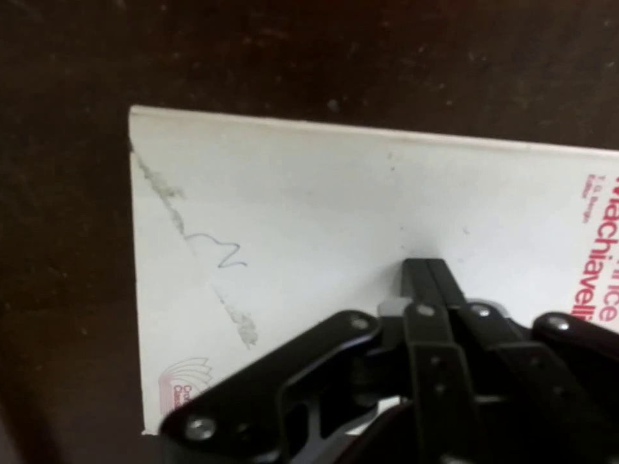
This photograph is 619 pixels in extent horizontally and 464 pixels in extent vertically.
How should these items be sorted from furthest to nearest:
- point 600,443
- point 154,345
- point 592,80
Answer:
point 154,345 → point 592,80 → point 600,443

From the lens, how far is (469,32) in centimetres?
14.4

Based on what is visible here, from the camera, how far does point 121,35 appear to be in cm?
14.1

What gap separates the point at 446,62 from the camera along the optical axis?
0.482 ft

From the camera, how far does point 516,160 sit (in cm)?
15.9

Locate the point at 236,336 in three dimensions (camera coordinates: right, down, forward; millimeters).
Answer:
(-28, 40, 181)

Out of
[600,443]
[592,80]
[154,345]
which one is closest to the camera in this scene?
[600,443]

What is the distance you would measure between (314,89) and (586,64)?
8.9cm

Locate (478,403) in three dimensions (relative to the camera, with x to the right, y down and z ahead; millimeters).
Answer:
(32, 32, 87)

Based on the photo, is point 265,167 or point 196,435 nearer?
point 196,435

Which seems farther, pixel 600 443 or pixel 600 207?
pixel 600 207

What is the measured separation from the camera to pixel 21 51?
0.142m

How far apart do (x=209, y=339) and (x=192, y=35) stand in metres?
0.106

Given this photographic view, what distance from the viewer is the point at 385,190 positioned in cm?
16.1

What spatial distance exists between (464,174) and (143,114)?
4.18 inches

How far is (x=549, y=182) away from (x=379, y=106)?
6.7 centimetres

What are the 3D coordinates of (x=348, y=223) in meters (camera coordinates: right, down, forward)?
(0.014, -0.003, 0.165)

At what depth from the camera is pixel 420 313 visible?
12.4 centimetres

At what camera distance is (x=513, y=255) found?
172mm

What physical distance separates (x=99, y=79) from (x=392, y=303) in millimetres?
111

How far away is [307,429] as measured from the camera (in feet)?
0.337

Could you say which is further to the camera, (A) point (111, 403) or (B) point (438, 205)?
(A) point (111, 403)

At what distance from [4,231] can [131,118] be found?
0.192ft
